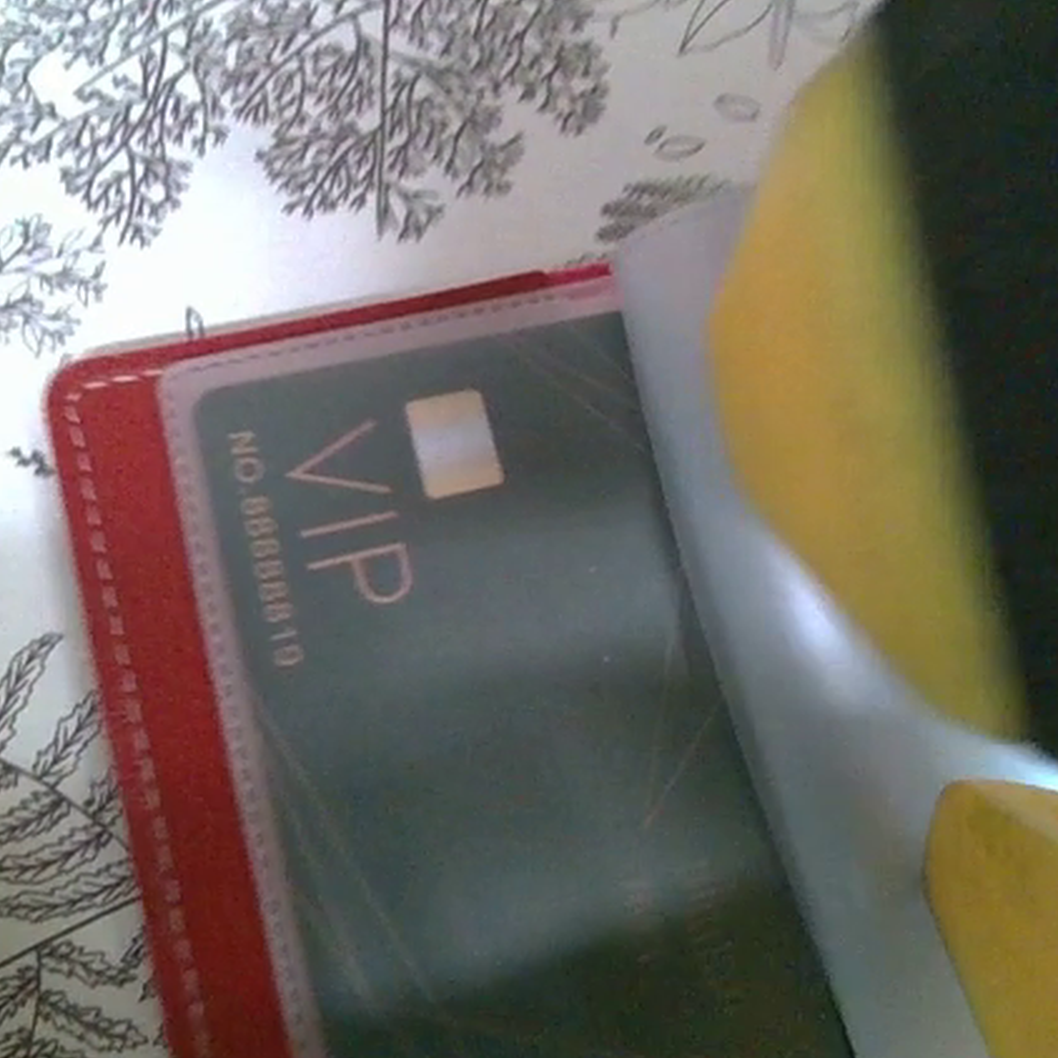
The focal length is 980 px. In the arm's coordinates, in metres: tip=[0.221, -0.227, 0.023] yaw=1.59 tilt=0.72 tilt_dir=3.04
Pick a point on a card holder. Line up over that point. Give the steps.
Card holder: pixel (124, 698)
Spot straight below the gripper: (444, 827)
Gap right in the picture ≈ -0.034 m
Gap up in the picture ≈ 0.014 m
Picture right, in the arm's axes = (cos(yaw), sin(yaw)) = (cos(1.59), sin(1.59)) = (-0.019, 1.000)
Picture up, in the arm's axes = (-sin(yaw), cos(yaw)) = (-1.000, -0.019)
Move = gap right · picture right + gap up · picture up = -0.034 · (-0.019, 1.000) + 0.014 · (-1.000, -0.019) = (-0.013, -0.034) m
Target = tip + move = (0.221, -0.227) + (-0.013, -0.034) = (0.208, -0.261) m
Length of the move = √((-0.013)² + (-0.034)²) = 0.036 m
Lined up before the move (within 0.02 m)? 0.036 ≥ 0.02, so no
